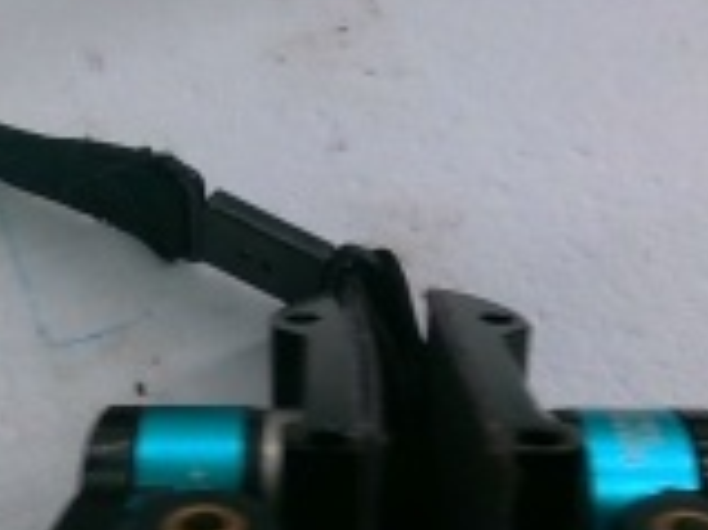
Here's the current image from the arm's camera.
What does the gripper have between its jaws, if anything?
a black strap-like object

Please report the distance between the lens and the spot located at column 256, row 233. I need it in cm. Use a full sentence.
The picture puts the spot located at column 256, row 233 at a depth of 10.9 cm.

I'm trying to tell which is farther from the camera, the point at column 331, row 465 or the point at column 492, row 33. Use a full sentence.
Between the point at column 331, row 465 and the point at column 492, row 33, the more distant from the lens is the point at column 492, row 33.

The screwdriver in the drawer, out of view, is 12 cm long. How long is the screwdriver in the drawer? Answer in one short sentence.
The screwdriver is 12 cm long.

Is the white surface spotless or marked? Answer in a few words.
marked with specks and faint lines

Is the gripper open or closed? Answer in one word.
Closed

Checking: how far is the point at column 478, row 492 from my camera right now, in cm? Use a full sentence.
Relative to the camera, the point at column 478, row 492 sits at a depth of 7.6 cm.

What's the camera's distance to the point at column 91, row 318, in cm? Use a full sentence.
The point at column 91, row 318 lies at roughly 11.9 cm from the camera.

